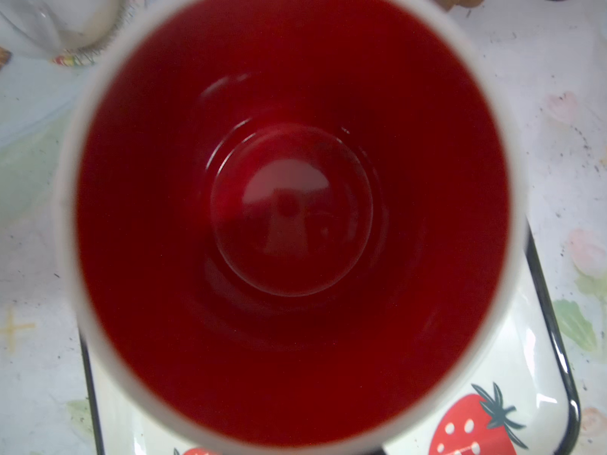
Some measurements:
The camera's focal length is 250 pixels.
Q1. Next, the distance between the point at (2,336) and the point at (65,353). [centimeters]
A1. Approximately 4.8cm.

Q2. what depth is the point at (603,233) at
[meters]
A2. About 0.236m from the camera.

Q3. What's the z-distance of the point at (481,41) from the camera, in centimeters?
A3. Somewhere near 24.0cm.

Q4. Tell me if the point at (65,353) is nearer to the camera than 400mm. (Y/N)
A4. Y

